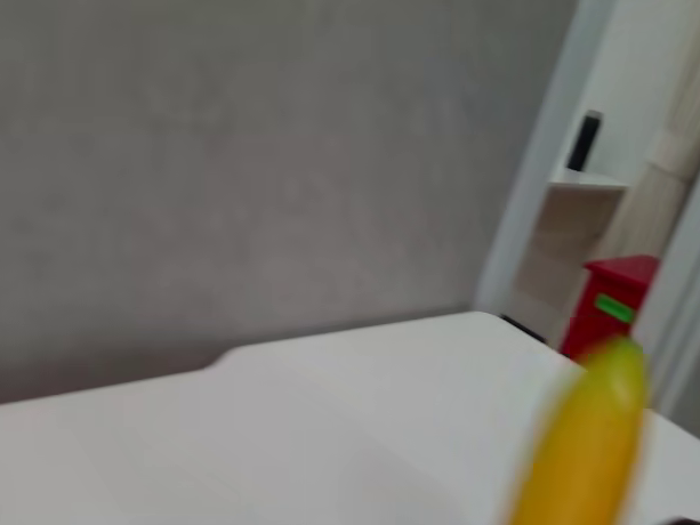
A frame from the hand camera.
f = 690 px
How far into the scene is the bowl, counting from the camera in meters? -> no bowl in view
Guess how far the pale shelf is from the lens. In meters, please. -> 2.28
Is point (119, 77) less than 0.7 metres from the camera? (yes/no) -> yes
